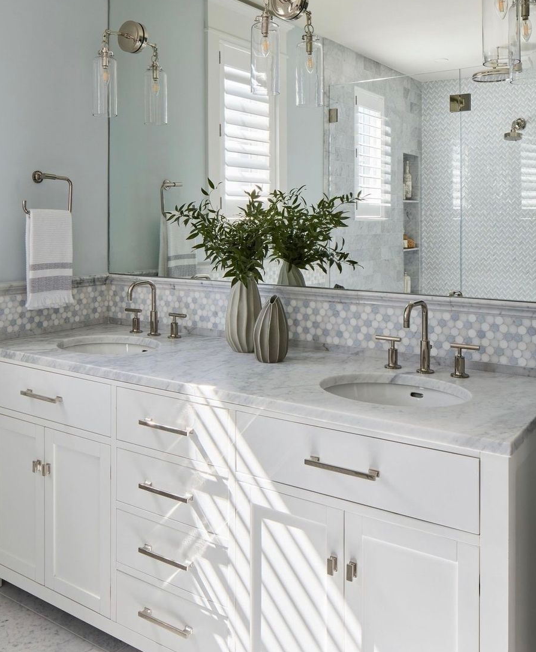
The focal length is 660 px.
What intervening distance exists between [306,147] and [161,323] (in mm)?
964

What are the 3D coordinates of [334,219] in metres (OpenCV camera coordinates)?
(0.22, -0.36, 2.20)

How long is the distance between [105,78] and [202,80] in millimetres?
360

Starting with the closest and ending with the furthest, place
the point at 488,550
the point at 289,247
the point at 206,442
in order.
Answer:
the point at 488,550 → the point at 206,442 → the point at 289,247

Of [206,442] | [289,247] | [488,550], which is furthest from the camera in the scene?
[289,247]

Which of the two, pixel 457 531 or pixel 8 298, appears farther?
pixel 8 298

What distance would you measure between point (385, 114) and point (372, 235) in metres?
0.38

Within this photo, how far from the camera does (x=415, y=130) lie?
200 centimetres

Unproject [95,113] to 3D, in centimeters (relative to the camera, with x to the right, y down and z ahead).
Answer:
(-66, -81, 252)

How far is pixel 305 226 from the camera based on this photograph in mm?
2257

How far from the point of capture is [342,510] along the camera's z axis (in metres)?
1.55

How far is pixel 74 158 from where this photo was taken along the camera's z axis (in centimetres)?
275

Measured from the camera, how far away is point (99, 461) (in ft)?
6.77

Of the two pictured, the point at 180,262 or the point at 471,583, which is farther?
the point at 180,262

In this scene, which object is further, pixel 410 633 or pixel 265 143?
pixel 265 143

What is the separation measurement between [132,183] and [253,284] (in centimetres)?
92

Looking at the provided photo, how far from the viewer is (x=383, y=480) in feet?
4.83

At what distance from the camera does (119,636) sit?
2076 millimetres

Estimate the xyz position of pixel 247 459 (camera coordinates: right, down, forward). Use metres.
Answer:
(-0.05, 0.34, 1.70)

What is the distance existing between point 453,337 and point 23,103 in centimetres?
182

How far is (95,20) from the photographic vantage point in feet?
9.13

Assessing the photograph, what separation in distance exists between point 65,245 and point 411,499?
175cm

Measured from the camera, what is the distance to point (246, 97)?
242 cm
